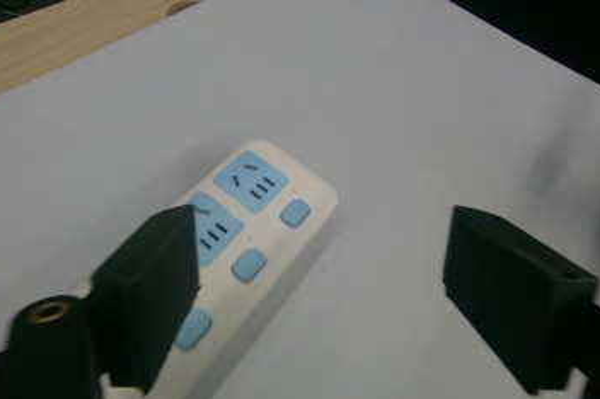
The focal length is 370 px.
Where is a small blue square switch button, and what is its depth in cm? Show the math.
Position in the image: (251, 261)
Edges: (236, 277), (262, 252)
Span in the image = √((262 − 236)² + (277 − 252)²) = 36 px
Physical span ≈ 1.9 cm
Depth = focal length × physical span ÷ span in the image = 370 × 1.9 ÷ 36 = 19.5 cm
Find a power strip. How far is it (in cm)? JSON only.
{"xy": [265, 202], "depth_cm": 21.6}
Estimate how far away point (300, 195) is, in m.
0.225
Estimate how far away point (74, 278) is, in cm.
20.2
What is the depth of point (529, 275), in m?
0.071
